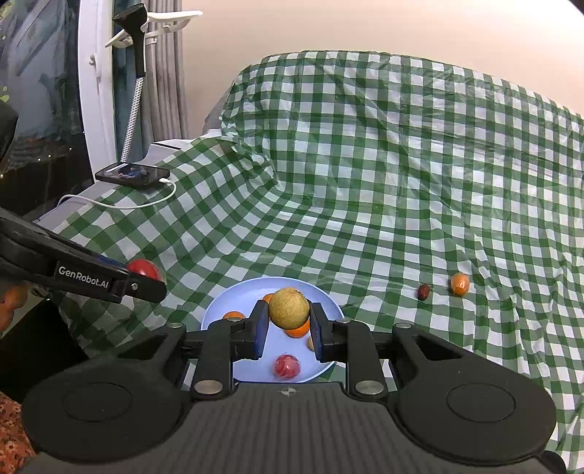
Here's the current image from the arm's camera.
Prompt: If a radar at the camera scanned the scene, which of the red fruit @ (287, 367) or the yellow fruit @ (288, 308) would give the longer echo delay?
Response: the red fruit

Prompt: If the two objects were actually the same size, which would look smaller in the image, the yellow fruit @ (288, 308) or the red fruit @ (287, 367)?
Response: the red fruit

